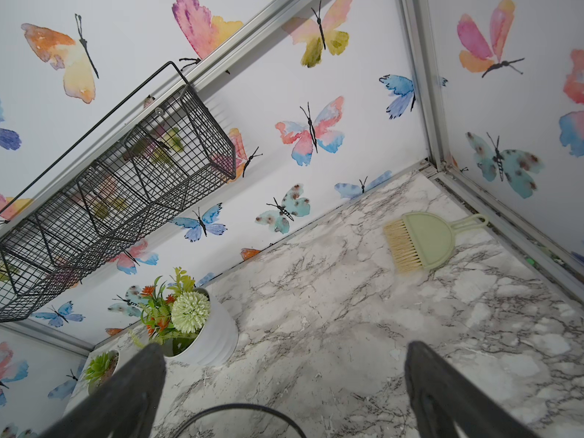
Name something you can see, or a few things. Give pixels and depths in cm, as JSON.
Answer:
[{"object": "green hand brush", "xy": [420, 243], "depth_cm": 45.3}]

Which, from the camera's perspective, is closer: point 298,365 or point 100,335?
point 298,365

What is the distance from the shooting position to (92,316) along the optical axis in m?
0.734

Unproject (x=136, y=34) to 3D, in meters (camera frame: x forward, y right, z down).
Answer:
(0.370, -0.244, -0.269)

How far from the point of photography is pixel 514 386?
0.304m

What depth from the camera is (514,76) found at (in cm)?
32.9

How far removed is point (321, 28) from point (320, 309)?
0.468 meters

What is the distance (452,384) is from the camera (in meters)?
0.076

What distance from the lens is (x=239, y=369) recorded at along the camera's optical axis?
0.483m

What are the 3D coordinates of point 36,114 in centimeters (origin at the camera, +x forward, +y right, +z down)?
(39.9, -44.3, -16.8)

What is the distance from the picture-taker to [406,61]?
1.552 ft

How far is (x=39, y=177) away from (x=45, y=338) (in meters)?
0.578

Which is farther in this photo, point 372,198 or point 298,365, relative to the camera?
point 372,198

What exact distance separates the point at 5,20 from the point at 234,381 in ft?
2.137

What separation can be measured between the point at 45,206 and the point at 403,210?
721 mm

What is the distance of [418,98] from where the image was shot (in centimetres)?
50.7

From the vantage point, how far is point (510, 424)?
0.065 meters

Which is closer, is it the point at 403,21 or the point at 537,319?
the point at 537,319
